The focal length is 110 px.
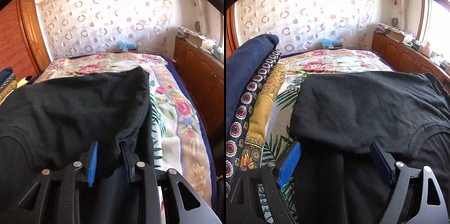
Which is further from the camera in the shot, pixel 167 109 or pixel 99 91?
pixel 167 109

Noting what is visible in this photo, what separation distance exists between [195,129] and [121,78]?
47.1 centimetres

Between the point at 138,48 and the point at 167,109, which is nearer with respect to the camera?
the point at 167,109

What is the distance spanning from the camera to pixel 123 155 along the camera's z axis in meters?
0.088

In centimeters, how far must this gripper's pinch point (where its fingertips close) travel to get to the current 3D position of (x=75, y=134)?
6.3

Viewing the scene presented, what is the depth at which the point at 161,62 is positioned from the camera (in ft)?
3.325

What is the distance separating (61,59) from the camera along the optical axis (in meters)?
1.236

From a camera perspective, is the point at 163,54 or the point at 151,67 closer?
the point at 151,67

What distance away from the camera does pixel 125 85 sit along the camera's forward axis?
19.5 cm

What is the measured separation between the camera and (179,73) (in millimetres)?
1423

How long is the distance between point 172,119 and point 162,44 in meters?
1.597

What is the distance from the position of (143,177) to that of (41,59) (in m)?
2.317

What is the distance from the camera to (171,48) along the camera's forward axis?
142.2 cm

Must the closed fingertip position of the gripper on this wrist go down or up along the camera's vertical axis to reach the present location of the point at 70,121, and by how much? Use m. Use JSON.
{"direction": "up", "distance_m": 0.028}

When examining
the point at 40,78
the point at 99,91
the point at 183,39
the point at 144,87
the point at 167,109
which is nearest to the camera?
the point at 144,87

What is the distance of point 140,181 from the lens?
61 mm

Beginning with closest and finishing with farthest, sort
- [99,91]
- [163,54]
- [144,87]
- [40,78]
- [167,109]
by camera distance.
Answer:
[144,87]
[99,91]
[167,109]
[40,78]
[163,54]

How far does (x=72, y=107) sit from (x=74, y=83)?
0.069m

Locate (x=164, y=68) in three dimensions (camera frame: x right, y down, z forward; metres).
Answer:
(0.530, -0.438, 0.918)

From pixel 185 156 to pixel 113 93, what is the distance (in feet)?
1.307

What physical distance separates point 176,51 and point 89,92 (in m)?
1.897

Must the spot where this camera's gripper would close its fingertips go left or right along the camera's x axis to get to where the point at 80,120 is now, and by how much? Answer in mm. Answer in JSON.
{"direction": "left", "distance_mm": 49}

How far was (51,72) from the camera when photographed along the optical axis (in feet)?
3.428

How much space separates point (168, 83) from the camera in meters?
0.737

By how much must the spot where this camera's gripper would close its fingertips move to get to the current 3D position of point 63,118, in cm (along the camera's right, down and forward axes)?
(-8.1, -3.2, 4.6)

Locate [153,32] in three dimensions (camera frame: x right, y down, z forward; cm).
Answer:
(68.4, -129.2, 129.0)

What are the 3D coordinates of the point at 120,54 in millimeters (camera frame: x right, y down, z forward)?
(109, -682, 1148)
